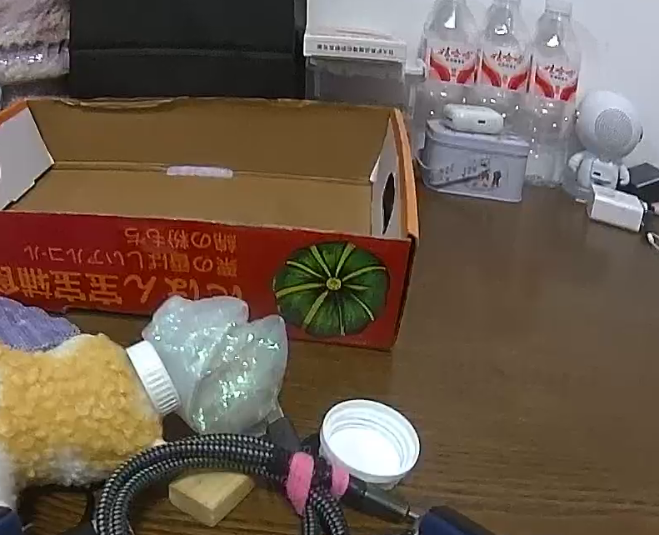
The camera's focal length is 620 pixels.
I'm checking: the surface at [546, 300] further than 30 centimeters from the camera? Yes.
Depth reading at the surface at [436, 124]? Reply in plain English. The depth is 63.6 centimeters.
I'm wondering how far the surface at [436, 437] is from the surface at [546, 300]. Reply in plain English. Around 19.1 centimeters.
How far back from the lens is the surface at [436, 437]? Reply in plain English. 27.6 centimeters, roughly.
Is the surface at [152, 26] less than 100 centimeters from the camera? Yes.
distance from camera to the surface at [89, 181]? Reply in plain English. I'd estimate 50.8 centimeters.
What's the depth of the surface at [197, 525] in this frame? Reply in plain English. That's 21.3 centimeters.
Work out how far the surface at [73, 387] is from the camera's viewpoint. Reply in plain English. Maybe 20.2 centimeters.
